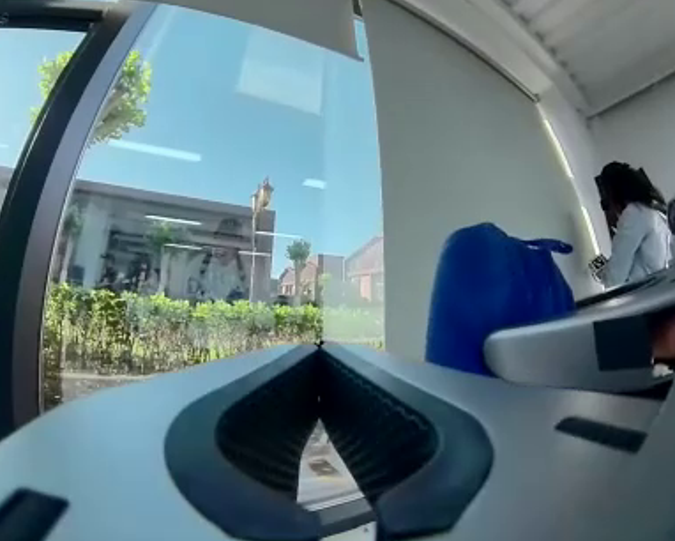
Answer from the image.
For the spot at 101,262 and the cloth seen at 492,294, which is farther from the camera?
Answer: the spot at 101,262
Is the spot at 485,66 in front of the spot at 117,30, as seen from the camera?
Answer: no
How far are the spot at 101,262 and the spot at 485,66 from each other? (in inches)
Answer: 82.2 inches
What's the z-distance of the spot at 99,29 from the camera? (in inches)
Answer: 15.9 inches
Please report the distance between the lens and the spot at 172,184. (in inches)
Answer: 24.7 inches
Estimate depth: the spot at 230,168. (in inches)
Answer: 27.8 inches
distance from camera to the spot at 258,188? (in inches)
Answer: 29.3 inches
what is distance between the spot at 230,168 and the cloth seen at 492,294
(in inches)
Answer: 30.1 inches
